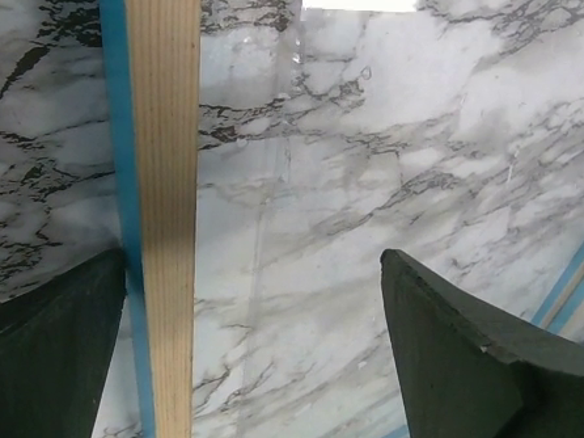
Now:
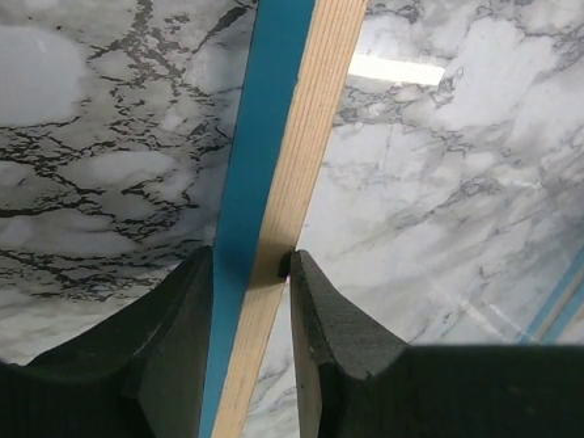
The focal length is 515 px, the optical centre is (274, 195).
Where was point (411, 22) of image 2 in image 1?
[281, 30]
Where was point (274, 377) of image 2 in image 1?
[215, 381]
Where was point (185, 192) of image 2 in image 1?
[39, 232]
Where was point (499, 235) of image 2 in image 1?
[469, 226]
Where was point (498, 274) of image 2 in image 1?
[479, 263]
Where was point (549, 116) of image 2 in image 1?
[506, 101]
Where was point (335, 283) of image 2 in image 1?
[264, 294]
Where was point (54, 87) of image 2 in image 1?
out of view
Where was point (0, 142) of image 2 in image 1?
out of view
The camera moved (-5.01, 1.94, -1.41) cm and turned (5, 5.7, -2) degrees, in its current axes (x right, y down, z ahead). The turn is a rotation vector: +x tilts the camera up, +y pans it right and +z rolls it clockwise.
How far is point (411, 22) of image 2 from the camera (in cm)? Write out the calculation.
In image 1: (281, 30)
Lens distortion: small
Corrected for the turn = (281, 30) rotated by (-5, -5.7, 2) degrees = (235, 77)
Shift in x = 235 - 411 = -176 px
Pixels from centre = 235 - 274 = -39 px
Depth = (focal length × move right - pixels from centre × move ahead) / shift = (515 × (-5.01) - (-39) × (-1.41)) / (-176) = (-2580.15 - 54.99) / (-176) = -2635.14 / (-176) = 15.0 cm
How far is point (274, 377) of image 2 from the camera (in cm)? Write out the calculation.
In image 1: (215, 381)
Lens distortion: small
Corrected for the turn = (215, 381) rotated by (-5, -5.7, 2) degrees = (151, 434)
Shift in x = 151 - 274 = -123 px
Pixels from centre = 151 - 274 = -123 px
Depth = (focal length × move right - pixels from centre × move ahead) / shift = (515 × (-5.01) - (-123) × (-1.41)) / (-123) = (-2580.15 - 173.43) / (-123) = -2753.58 / (-123) = 22.4 cm
